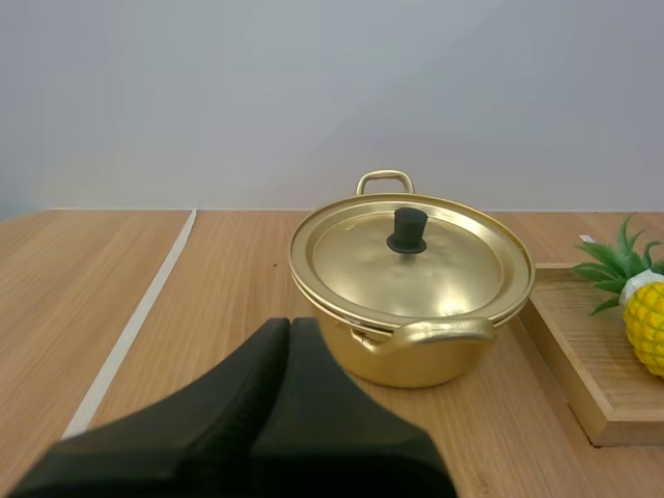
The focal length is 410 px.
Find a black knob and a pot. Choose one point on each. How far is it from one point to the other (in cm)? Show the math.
Black knob: pixel (407, 241), depth ≈ 27.7 cm
Pot: pixel (411, 277), depth ≈ 25.9 cm
Gap in the image plane ≈ 2.4 cm
Depth gap = 27.7 - 25.9 = 1.8 cm
Straight-line distance = sqrt(gap in the image plane^2 + depth gap^2) = sqrt(2.4^2 + 1.8^2) = 3.0 cm
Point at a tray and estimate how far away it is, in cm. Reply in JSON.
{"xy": [609, 389], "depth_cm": 26.6}
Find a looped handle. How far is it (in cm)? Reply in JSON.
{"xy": [384, 173], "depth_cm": 36.7}
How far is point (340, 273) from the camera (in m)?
0.268
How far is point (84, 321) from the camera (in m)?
0.324
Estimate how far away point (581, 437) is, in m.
0.246
